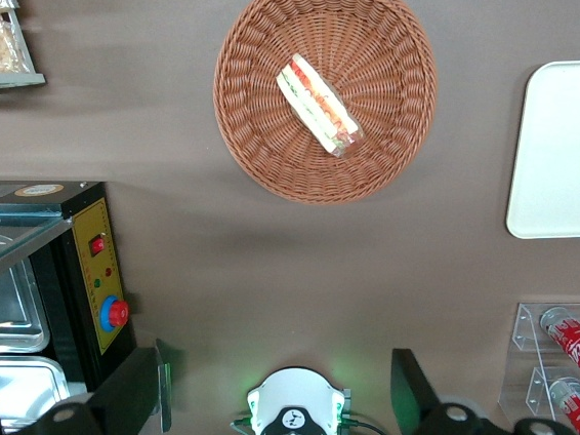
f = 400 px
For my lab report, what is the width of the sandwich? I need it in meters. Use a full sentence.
The physical width of the sandwich comes out to 0.050 m.

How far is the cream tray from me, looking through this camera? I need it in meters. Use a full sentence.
In this image, the depth of the cream tray is roughly 0.593 m.

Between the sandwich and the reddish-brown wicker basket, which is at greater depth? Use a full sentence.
When the sandwich and the reddish-brown wicker basket are compared by camera distance, the farther is the reddish-brown wicker basket.

